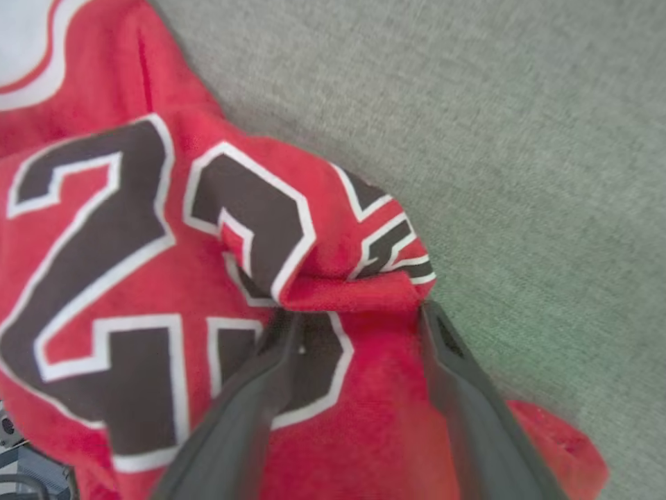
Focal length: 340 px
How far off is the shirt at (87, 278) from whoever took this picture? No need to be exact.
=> Approximately 7 centimetres.
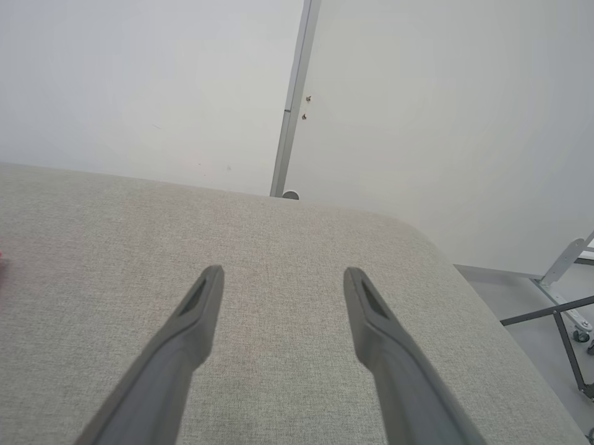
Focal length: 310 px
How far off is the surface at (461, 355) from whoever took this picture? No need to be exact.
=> Approximately 28 centimetres.
